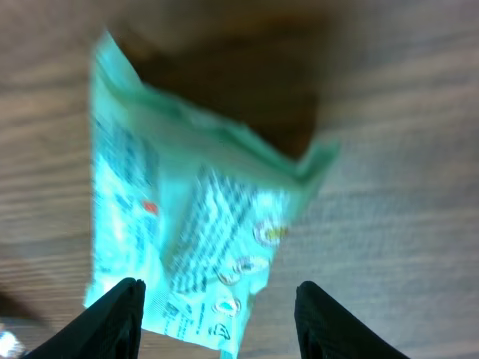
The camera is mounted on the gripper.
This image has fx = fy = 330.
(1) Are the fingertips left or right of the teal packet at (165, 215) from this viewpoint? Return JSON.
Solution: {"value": "right"}
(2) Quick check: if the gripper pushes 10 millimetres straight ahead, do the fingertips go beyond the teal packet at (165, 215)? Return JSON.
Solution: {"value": false}
